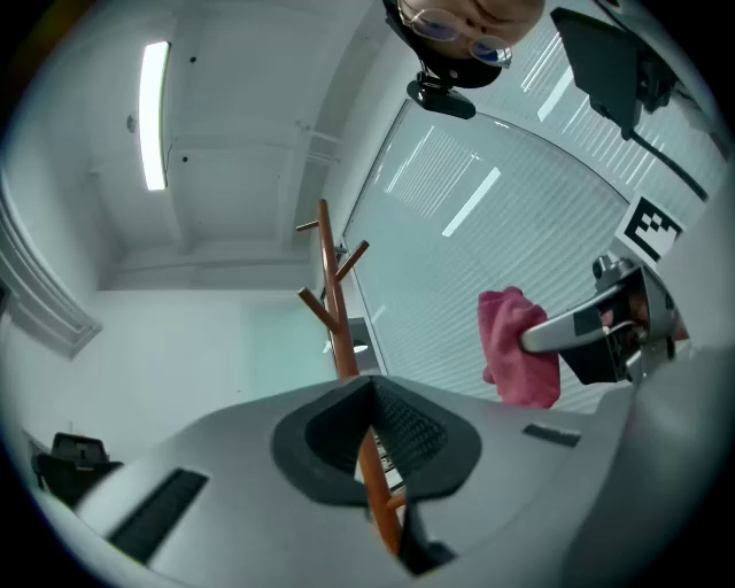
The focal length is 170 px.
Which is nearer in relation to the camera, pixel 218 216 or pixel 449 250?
pixel 449 250

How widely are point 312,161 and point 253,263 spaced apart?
136.1cm

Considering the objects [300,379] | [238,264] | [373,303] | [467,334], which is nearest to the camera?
[467,334]

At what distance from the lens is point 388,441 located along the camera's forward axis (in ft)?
0.26

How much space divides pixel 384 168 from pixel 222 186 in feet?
5.80

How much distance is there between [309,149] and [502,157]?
1834 mm

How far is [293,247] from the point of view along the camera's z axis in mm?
2281

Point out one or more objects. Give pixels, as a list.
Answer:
- pole (334, 311)

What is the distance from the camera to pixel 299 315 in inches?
62.92

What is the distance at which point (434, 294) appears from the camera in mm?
590

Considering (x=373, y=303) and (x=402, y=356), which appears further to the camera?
(x=373, y=303)

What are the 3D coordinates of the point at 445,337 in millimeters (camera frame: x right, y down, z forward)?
(251, 150, 544)

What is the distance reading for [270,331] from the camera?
4.491ft

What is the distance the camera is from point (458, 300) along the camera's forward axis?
0.51 m

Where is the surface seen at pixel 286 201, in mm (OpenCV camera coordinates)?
(-976, -1063, 1776)

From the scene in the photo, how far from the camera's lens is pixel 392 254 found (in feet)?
2.63

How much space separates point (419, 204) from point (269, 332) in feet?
4.82

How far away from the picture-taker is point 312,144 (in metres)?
1.39
